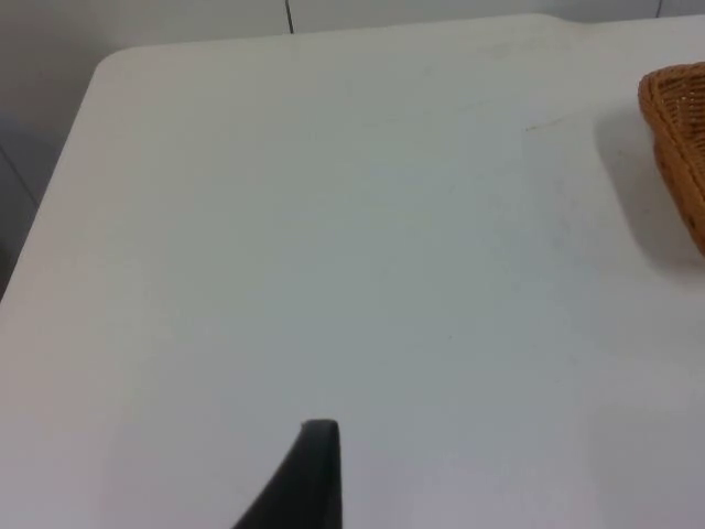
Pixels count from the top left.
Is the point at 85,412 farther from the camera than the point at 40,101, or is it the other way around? The point at 40,101
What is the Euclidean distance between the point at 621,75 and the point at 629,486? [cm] About 43.4 centimetres
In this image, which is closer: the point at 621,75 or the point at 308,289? The point at 308,289
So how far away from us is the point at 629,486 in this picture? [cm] About 39.4 centimetres
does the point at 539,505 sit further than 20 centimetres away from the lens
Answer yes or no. Yes
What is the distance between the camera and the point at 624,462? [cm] About 40.3 centimetres
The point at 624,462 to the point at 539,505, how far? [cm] About 5.9 centimetres
